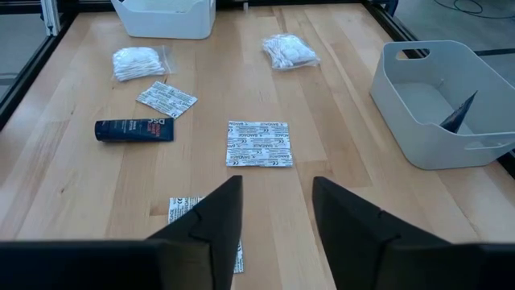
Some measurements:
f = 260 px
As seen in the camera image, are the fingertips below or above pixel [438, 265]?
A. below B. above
B
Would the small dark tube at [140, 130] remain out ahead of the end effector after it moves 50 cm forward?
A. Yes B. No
B
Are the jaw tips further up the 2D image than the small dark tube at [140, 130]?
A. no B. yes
A
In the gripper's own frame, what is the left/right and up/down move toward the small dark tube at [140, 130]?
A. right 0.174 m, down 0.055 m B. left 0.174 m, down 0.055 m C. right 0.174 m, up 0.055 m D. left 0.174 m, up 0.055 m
B
